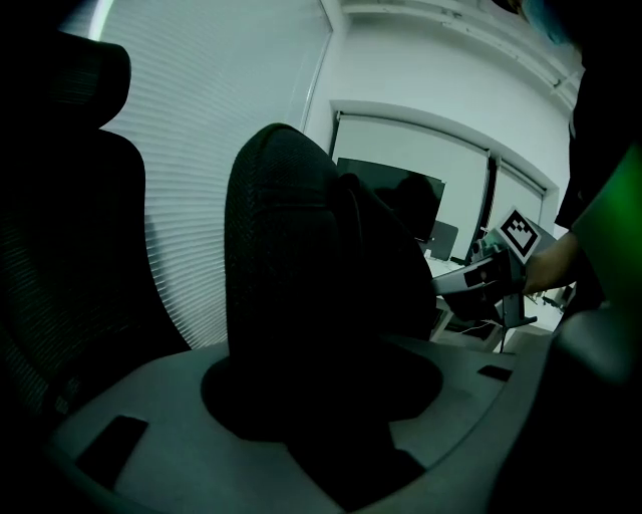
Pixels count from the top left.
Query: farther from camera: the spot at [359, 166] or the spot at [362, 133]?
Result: spot at [362, 133]
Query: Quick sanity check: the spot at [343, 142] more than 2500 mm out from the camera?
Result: No.
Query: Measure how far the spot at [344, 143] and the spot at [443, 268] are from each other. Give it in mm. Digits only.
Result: 1215
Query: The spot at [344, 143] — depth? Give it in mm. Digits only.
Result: 1108
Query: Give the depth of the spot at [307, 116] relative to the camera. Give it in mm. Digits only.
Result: 756
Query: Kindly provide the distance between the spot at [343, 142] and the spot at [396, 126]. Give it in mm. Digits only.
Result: 476
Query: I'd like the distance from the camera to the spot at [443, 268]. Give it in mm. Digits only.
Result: 739
